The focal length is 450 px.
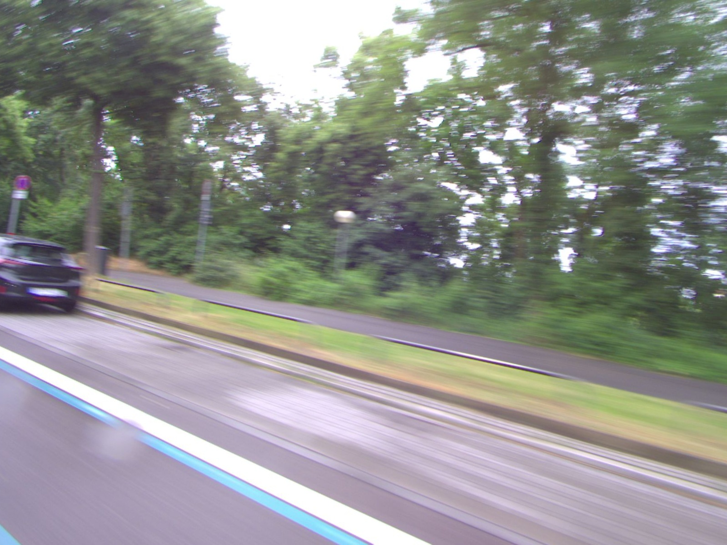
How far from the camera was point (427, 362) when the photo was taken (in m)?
7.27

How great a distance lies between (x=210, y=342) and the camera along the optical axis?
320 inches

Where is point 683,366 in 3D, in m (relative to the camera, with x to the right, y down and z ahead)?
(6.65, 1.88, 8.91)

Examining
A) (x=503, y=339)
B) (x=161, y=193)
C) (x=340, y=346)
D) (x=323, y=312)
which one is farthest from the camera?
(x=161, y=193)

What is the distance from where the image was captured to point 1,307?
843cm

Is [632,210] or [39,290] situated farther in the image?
[632,210]

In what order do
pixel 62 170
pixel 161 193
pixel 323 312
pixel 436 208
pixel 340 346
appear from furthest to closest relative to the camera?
pixel 62 170 > pixel 161 193 > pixel 436 208 > pixel 323 312 > pixel 340 346

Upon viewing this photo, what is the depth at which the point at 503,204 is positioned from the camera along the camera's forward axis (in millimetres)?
30466

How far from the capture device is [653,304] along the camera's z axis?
60.5ft

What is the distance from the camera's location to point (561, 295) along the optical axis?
59.3 feet

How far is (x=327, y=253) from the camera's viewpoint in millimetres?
22039

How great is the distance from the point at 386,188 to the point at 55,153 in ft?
67.7

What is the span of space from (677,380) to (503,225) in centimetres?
2616

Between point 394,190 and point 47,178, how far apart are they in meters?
24.2

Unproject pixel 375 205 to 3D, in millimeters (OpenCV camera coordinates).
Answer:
(639, -3193, 22178)

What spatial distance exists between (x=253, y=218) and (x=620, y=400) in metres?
23.7

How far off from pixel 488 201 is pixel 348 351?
26.0 metres

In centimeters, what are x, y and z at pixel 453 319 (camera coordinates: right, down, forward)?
(249, 127, 1225)

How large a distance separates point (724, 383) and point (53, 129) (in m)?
33.4

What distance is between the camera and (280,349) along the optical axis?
291 inches

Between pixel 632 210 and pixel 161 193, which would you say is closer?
pixel 632 210

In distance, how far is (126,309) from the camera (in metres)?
9.94

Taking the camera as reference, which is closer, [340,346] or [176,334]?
[340,346]
